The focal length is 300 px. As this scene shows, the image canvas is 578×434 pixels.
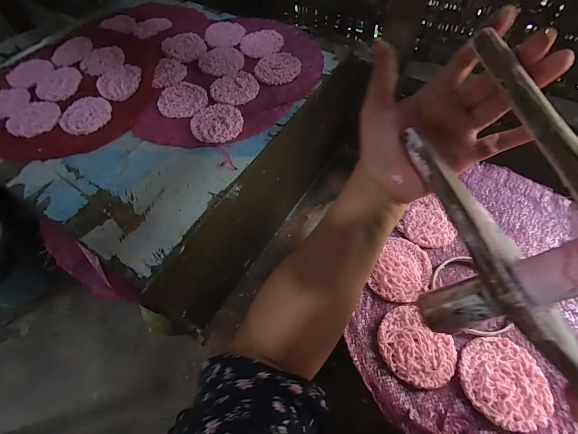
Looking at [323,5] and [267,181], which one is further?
[323,5]

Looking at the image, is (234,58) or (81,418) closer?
(234,58)

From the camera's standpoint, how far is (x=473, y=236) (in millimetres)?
207

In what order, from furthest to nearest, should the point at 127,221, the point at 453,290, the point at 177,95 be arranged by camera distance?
the point at 177,95 > the point at 127,221 > the point at 453,290

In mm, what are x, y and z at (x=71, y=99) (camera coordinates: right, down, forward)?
(-365, -197, 503)

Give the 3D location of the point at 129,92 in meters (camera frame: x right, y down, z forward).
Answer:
(-0.266, -0.207, 0.499)

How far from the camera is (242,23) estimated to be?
0.590 m

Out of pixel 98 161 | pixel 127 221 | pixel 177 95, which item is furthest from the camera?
pixel 177 95

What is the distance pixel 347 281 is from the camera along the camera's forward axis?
0.252m

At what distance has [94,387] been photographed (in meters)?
1.146

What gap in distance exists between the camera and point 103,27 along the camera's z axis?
0.600 meters

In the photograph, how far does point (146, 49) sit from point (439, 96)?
1.730 feet

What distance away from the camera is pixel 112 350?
123.8cm

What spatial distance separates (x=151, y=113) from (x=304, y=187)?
0.333 meters

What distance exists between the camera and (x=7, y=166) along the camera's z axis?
0.428 meters

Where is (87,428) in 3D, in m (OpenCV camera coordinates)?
(-0.749, 0.786, 1.114)

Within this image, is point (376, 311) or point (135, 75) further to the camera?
point (135, 75)

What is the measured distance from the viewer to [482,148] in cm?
23.3

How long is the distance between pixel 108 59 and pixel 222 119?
0.270 meters

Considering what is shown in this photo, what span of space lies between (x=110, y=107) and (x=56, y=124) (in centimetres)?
8.2

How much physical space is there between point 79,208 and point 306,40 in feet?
1.566

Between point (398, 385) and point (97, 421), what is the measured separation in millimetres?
1333

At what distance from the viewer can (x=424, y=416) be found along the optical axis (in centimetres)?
28.4
